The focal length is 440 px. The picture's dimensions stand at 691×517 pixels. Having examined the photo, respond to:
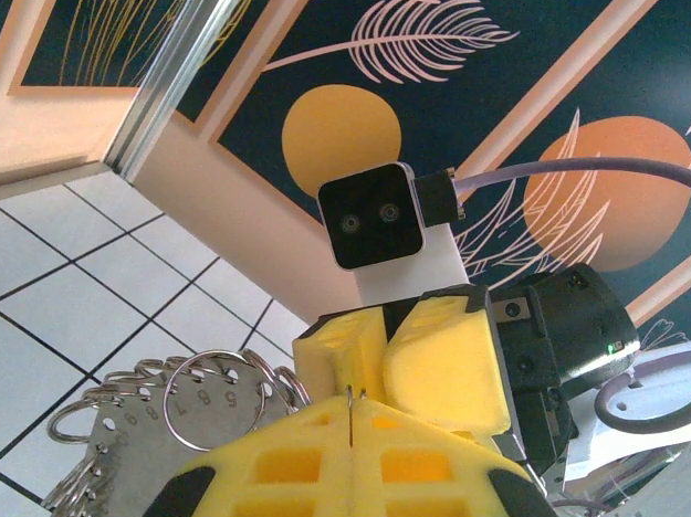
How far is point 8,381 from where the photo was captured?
1.071ft

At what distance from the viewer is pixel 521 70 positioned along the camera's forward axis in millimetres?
588

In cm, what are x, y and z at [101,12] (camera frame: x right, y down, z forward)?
(-25.3, -25.5, 44.8)

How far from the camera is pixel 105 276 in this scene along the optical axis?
468 mm

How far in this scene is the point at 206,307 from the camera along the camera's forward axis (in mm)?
542

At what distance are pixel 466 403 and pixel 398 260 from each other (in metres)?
0.092

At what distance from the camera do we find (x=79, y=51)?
1.506 ft

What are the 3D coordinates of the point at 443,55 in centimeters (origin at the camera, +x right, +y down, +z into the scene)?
(13.4, -27.5, 59.4)

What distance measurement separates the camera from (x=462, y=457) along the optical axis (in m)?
0.067

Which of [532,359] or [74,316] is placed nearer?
[532,359]

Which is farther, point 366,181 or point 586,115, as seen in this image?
point 586,115

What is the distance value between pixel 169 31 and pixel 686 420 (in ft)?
2.234

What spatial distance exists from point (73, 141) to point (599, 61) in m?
0.696

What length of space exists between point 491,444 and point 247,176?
627mm

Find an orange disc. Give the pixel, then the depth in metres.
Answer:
(342,138), 0.651 metres

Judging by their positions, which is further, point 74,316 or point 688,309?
point 688,309

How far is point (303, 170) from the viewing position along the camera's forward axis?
675mm

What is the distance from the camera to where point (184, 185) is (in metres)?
0.703

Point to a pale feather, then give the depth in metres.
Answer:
[416,39], 0.590 metres
